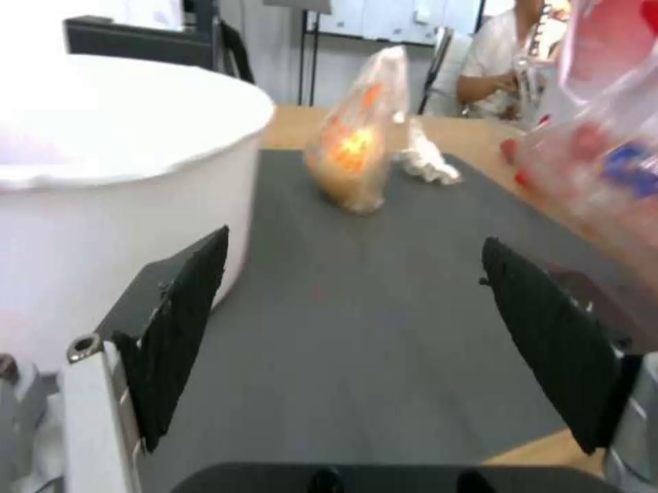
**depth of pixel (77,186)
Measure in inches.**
5.3 in.

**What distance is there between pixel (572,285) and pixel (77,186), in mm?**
178 mm.

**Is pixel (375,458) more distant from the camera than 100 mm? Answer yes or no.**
Yes.

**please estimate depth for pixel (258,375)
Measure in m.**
0.193 m.

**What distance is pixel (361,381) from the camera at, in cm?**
19.9 cm.

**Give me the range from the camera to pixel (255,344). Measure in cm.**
20.9 cm.

